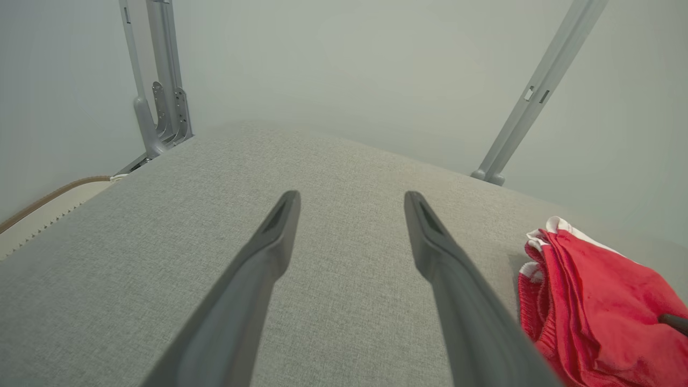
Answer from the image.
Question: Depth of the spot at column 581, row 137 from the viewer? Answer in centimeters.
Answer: 67.1 cm

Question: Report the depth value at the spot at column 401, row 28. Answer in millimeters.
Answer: 609 mm

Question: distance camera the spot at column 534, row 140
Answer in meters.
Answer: 0.701 m

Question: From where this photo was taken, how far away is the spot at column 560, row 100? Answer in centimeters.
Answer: 63.5 cm

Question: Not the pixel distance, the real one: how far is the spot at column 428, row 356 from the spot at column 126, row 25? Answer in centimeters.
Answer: 83.6 cm

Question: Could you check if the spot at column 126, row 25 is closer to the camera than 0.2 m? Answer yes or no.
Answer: no

